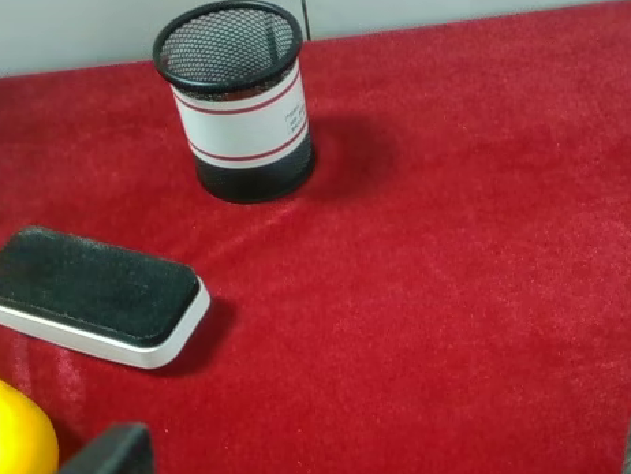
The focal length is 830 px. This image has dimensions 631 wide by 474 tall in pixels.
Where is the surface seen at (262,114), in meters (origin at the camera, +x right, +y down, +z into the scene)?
(-0.031, -0.073, 0.498)

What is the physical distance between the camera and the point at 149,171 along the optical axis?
57.4 centimetres

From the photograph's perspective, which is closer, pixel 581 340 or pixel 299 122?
pixel 581 340

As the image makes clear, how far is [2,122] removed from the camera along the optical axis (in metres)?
0.627

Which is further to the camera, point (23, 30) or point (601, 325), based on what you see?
point (23, 30)

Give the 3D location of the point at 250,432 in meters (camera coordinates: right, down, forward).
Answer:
(-0.033, 0.101, 0.429)

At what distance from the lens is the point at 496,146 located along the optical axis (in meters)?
0.555

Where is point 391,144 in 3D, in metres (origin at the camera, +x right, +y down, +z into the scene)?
(0.052, -0.063, 0.568)

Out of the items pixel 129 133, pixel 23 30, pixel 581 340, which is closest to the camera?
pixel 581 340

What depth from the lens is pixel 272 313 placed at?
48.0 cm

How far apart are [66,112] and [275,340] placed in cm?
27.0

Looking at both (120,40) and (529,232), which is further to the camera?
(120,40)

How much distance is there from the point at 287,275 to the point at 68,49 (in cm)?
31.3

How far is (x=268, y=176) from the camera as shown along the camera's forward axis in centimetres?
53.2

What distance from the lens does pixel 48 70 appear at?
0.698 metres

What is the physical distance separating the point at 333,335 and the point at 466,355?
75 millimetres

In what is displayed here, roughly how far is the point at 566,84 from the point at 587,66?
1.04 inches

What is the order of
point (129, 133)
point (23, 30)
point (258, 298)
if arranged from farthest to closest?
point (23, 30) > point (129, 133) > point (258, 298)

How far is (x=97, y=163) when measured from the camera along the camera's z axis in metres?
0.585

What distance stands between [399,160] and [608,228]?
142mm

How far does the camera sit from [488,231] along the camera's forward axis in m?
0.505

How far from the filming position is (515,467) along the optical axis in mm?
399

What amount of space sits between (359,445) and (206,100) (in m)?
0.215
